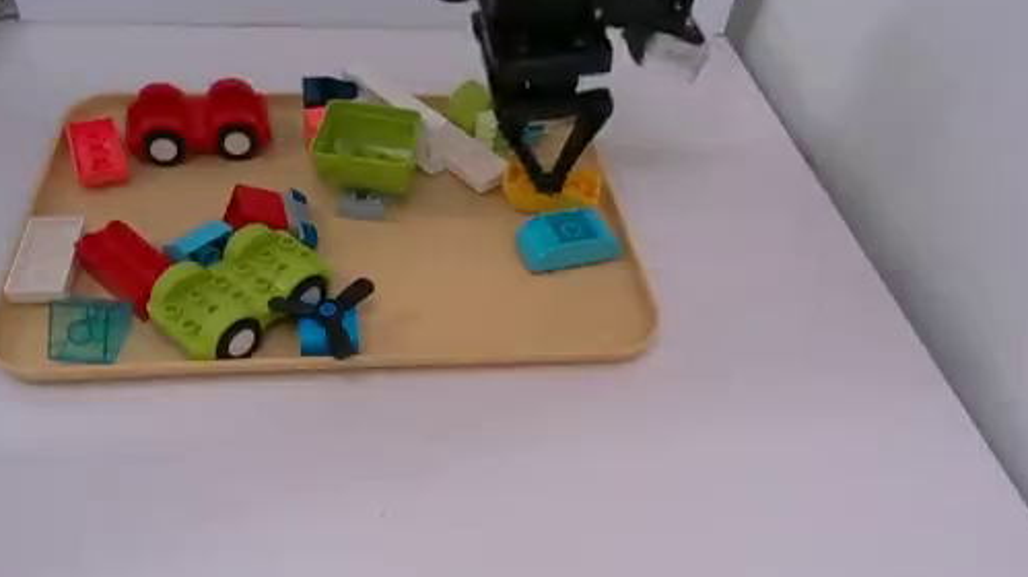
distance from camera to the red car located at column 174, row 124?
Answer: 53.8 centimetres
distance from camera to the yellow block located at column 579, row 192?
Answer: 54.4 centimetres
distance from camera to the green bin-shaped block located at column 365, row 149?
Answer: 54.4 centimetres
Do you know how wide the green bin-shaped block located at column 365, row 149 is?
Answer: 6.6 centimetres
